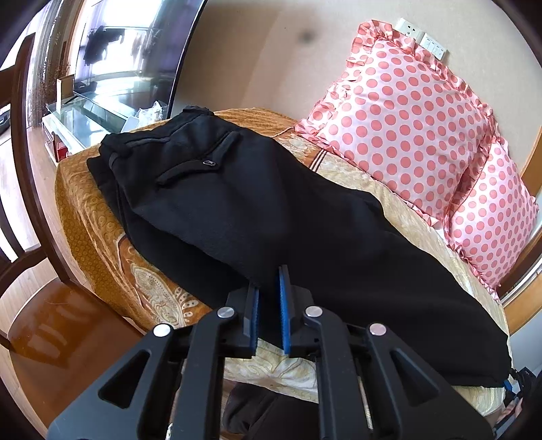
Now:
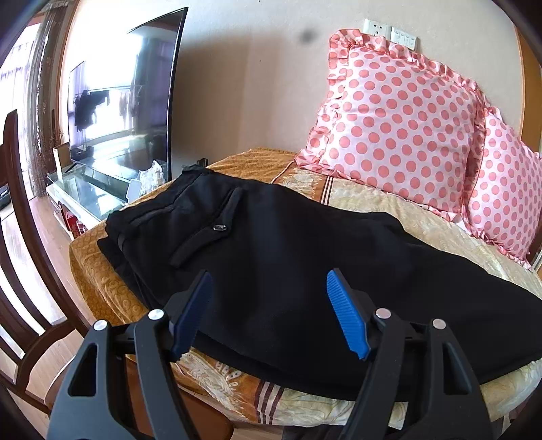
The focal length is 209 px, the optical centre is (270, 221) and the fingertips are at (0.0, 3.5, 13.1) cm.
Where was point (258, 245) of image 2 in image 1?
[242, 185]
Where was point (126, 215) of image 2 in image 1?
[123, 138]
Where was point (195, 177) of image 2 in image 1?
[195, 116]
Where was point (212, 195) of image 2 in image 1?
[208, 135]
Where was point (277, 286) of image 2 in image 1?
[253, 226]
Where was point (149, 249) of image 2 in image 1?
[139, 169]
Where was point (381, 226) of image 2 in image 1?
[362, 203]
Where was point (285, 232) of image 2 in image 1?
[271, 180]
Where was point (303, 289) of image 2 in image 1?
[277, 235]
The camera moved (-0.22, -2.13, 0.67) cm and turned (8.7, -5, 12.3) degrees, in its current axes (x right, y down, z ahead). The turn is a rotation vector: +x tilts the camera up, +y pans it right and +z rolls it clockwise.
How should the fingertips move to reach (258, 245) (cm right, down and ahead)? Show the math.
In image 1: (242, 185)
Lens distortion: small
Corrected for the turn = (242, 185) rotated by (-8.7, 5, -12.3) degrees = (257, 222)
Parallax in y = 222 - 245 = -23 px
Pixels from centre = 222 - 221 = 1 px
Depth = (focal length · move down - pixels from centre · move ahead) / parallax = (209 · (-2.13) - 1 · 0.67) / (-23) = (-445.17 - 0.67) / (-23) = -445.84 / (-23) = 19.4 cm
Right of the camera = (x - centre x) · depth / focal length = (258 - 270) · 19.4 / 209 = -1.1 cm
Down from the camera = (y - centre y) · depth / focal length = (245 - 221) · 19.4 / 209 = 2.2 cm
From the fingertips = (right, down, depth) - fingertips = (-1.1, 2.2, 19.4) - (0.0, 3.5, 13.1) = (-1.1, -1.3, 6.3) cm
Between the fingers? no
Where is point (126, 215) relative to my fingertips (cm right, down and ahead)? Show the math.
In image 1: (123, 138)
Lens distortion: too large to triangulate
Depth ≈ 18.3 cm
Right of the camera ≈ -15.2 cm
Down from the camera ≈ -0.6 cm
From the fingertips = (right, down, depth) - fingertips = (-15.2, -0.6, 18.3) - (0.0, 3.5, 13.1) = (-15.2, -4.1, 5.2) cm
Between the fingers? no
